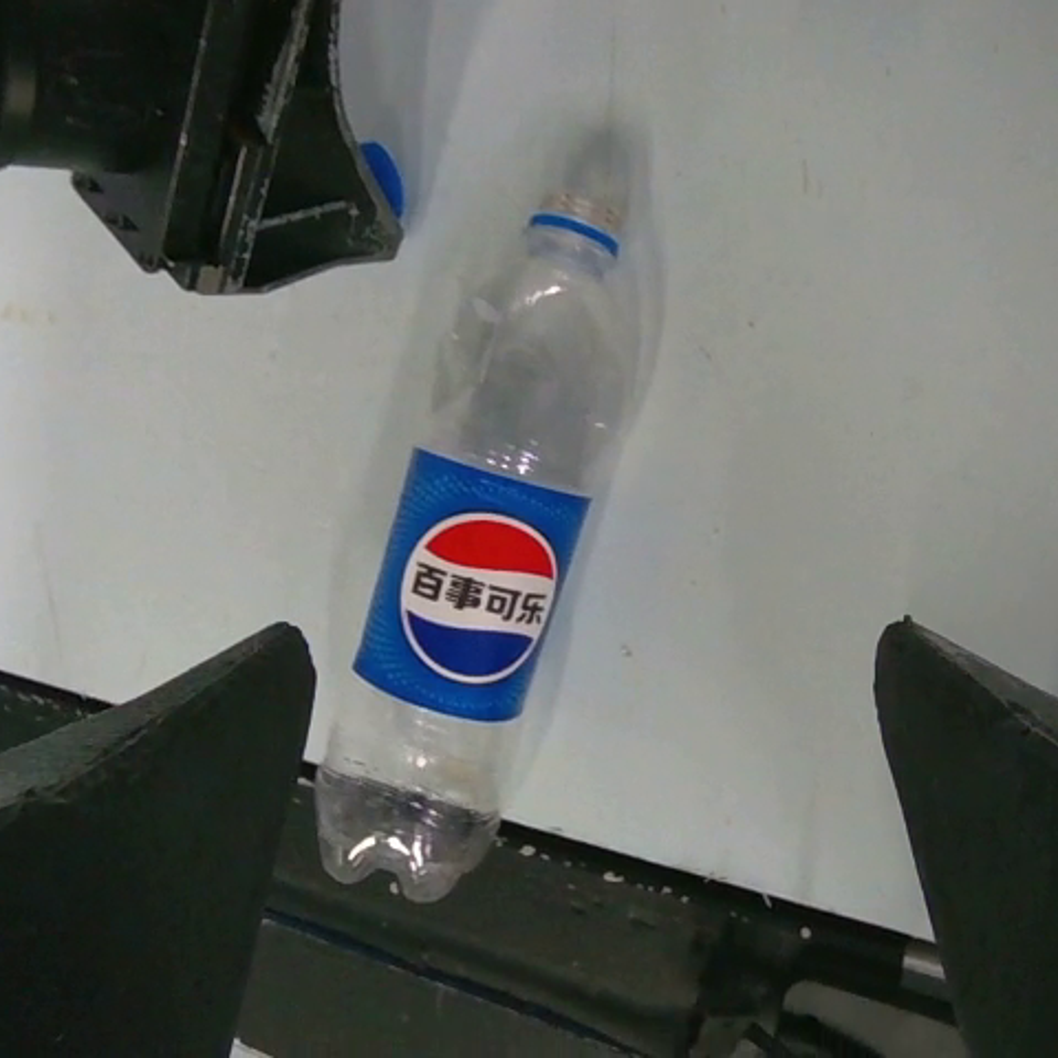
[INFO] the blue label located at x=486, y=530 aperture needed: 55 millimetres
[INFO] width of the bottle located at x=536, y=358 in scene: 57 millimetres
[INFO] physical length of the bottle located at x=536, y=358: 254 millimetres
